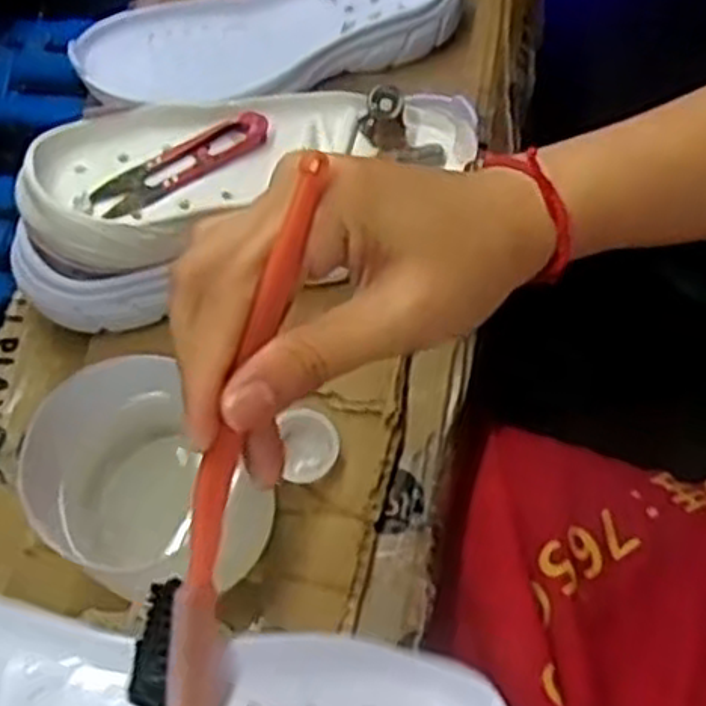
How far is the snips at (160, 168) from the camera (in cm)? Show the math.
Endpoints: (91, 212), (265, 117)
Actual size ≈ 10.1 cm
Size in the image = √((265 − 91)² + (212 − 117)²) = 198 px
Focal length ≈ 970 px
Distance = focal length × actual size ÷ size in the image = 970 × 10.1 ÷ 198 = 49.5 cm
